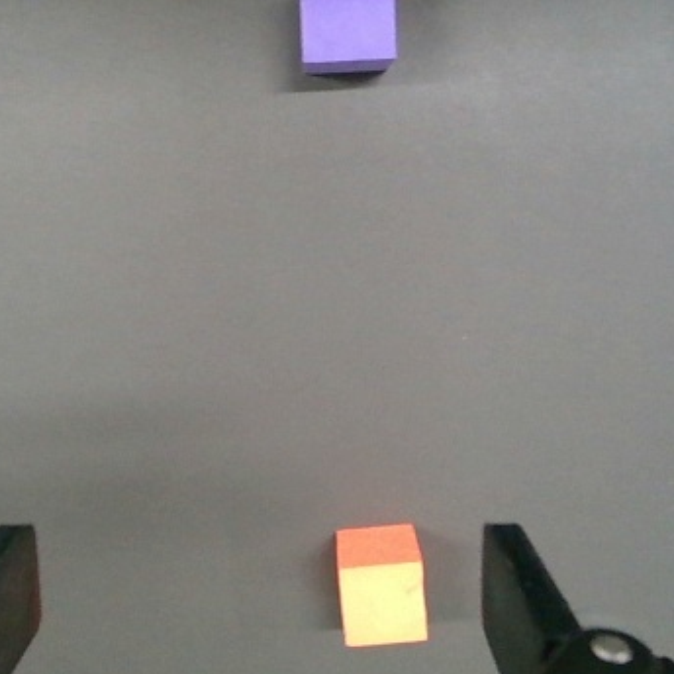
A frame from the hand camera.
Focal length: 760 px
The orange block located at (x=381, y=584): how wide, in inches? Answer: 2.5 inches
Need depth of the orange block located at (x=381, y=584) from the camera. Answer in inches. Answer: 21.7 inches
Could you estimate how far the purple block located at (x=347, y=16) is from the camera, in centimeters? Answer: 49.6 centimeters
